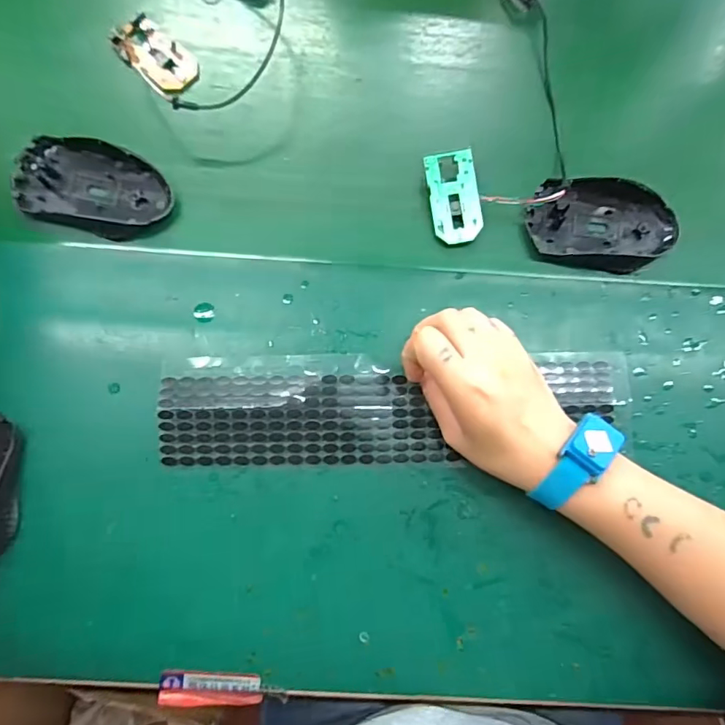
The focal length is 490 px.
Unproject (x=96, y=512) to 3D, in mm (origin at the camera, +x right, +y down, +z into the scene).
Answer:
(-180, 105, 341)

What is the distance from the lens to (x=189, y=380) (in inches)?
13.77

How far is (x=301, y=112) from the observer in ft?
1.355

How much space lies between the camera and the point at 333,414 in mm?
342

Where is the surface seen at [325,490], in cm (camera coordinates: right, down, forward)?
(-2.4, 9.0, 33.6)

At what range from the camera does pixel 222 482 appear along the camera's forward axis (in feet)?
1.112

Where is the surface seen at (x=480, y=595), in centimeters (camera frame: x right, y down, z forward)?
(8.2, 16.2, 31.9)

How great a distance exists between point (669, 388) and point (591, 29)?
49.7 centimetres

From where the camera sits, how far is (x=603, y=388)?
1.117 feet

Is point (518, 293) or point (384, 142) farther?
point (384, 142)

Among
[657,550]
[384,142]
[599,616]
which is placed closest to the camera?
[657,550]

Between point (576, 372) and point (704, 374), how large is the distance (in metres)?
0.097

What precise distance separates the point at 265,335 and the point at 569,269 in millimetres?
238

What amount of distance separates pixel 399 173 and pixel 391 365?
155mm

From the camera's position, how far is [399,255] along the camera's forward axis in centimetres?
37.7

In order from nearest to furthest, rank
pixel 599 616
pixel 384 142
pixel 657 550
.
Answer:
pixel 657 550 → pixel 599 616 → pixel 384 142

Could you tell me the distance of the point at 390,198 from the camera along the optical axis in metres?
0.387

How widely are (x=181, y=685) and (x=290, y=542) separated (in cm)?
11.6

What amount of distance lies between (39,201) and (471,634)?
440 mm

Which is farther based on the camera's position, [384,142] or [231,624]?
[384,142]

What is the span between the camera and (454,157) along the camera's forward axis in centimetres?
37.9

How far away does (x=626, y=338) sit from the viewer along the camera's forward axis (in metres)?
0.348
